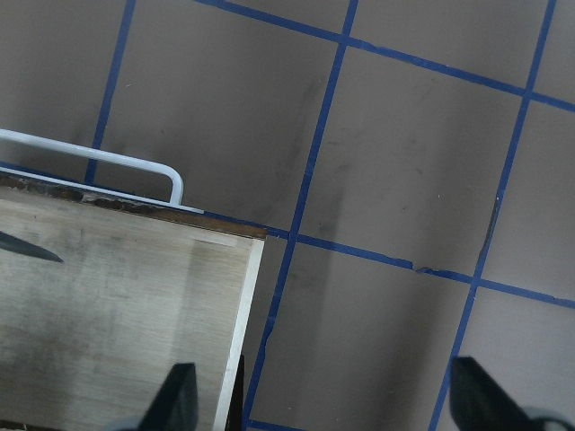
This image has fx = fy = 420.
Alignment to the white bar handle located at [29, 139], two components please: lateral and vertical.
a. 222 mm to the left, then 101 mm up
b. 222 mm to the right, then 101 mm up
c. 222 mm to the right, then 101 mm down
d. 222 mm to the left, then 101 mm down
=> a
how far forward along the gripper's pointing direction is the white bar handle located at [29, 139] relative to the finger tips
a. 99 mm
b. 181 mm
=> b
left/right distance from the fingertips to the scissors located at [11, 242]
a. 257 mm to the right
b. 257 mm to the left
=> b
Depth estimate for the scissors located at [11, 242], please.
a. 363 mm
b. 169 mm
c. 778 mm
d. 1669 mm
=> a
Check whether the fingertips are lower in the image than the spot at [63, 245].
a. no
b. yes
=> b
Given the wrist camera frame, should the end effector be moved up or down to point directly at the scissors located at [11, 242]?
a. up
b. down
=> a
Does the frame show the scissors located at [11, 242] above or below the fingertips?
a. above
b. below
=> a
